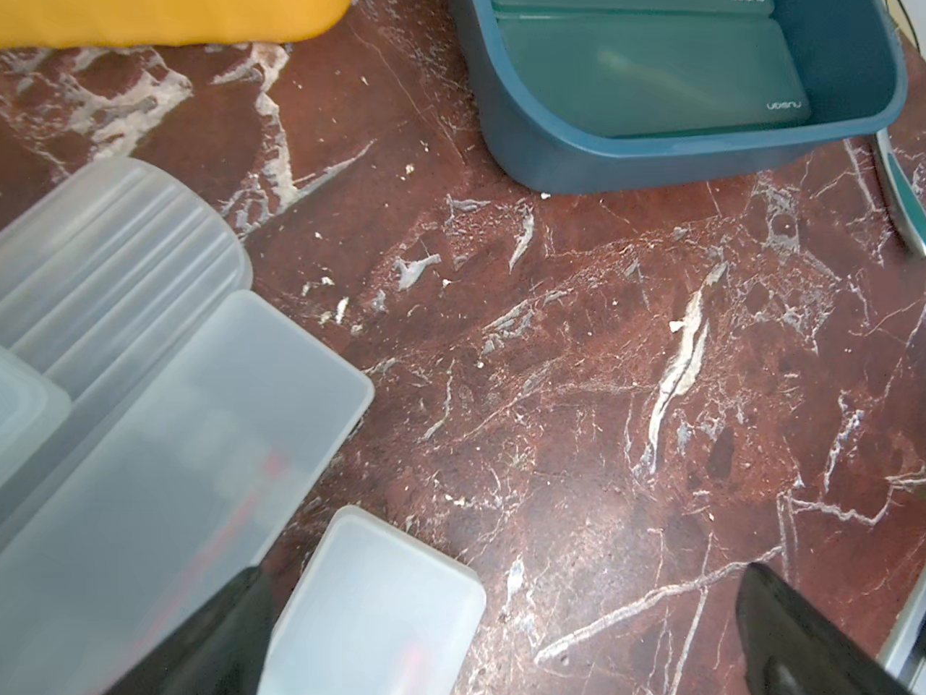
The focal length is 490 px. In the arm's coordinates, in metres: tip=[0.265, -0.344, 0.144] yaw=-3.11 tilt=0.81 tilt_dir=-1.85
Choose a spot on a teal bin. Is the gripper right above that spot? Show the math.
Teal bin: at (829, 11)
Where the gripper would land: (413, 517)
Gap right in the image ≈ 0.231 m
Gap up in the image ≈ 0.269 m
Image right, in the arm's axes = (cos(yaw), sin(yaw)) = (cos(-3.11), sin(-3.11)) = (-1.000, -0.032)
Image up, in the arm's axes = (-sin(yaw), cos(yaw)) = (0.032, -1.000)
Move = gap right * image right + gap up * image up = 0.231 * (-1.000, -0.032) + 0.269 * (0.032, -1.000) = (-0.222, -0.276) m
Target = tip + move = (0.265, -0.344) + (-0.222, -0.276) = (0.043, -0.620) m
Distance to move = sqrt((-0.222)^2 + (-0.276)^2) = 0.354 m
Lined up (within 0.02 m)? 0.354 >= 0.02, so no
